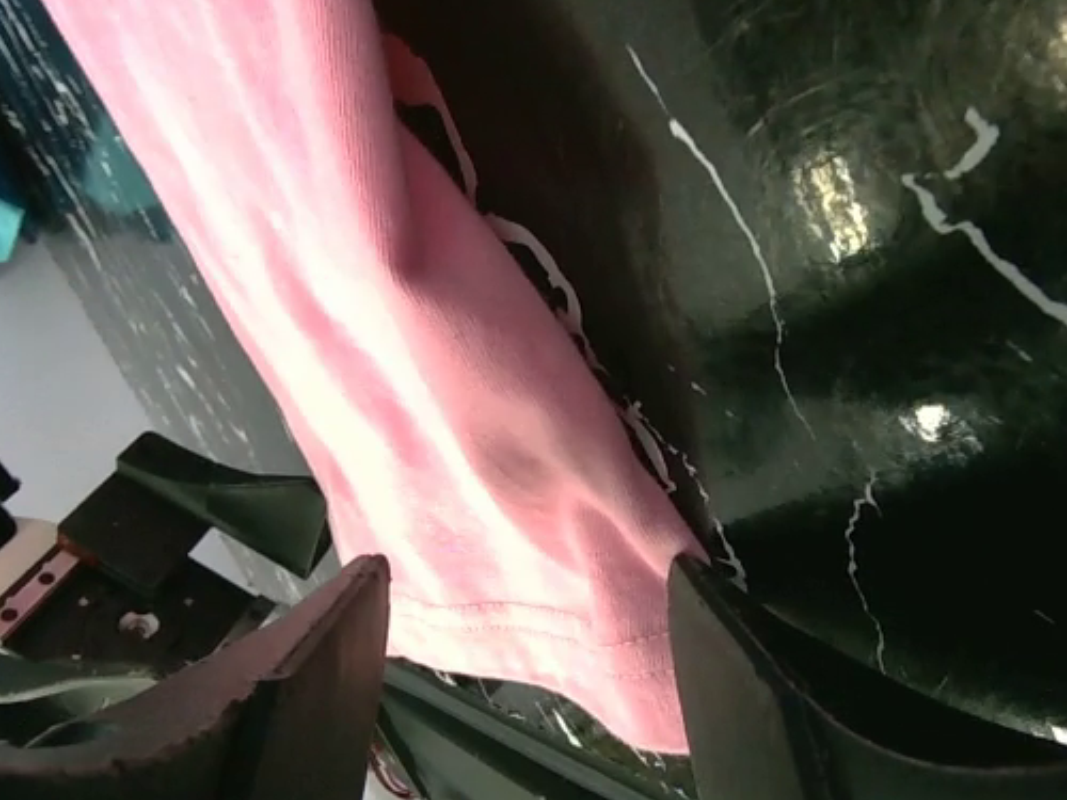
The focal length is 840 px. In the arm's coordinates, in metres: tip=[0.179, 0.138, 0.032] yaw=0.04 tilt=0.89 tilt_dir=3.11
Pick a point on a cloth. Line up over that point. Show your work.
Cloth: at (466, 444)
Spot straight below the gripper: (576, 535)
Gap right in the image: about -0.024 m
Gap up in the image: about 0.010 m
Image right, in the arm's axes = (cos(yaw), sin(yaw)) = (cos(0.04), sin(0.04)) = (0.999, 0.040)
Image up, in the arm's axes = (-sin(yaw), cos(yaw)) = (-0.040, 0.999)
Move = gap right * image right + gap up * image up = -0.024 * (0.999, 0.040) + 0.010 * (-0.040, 0.999) = (-0.024, 0.009) m
Target = tip + move = (0.179, 0.138) + (-0.024, 0.009) = (0.155, 0.147) m
Distance to move = sqrt((-0.024)^2 + 0.009^2) = 0.026 m
Lined up before the move (within 0.02 m)? 0.026 >= 0.02, so no
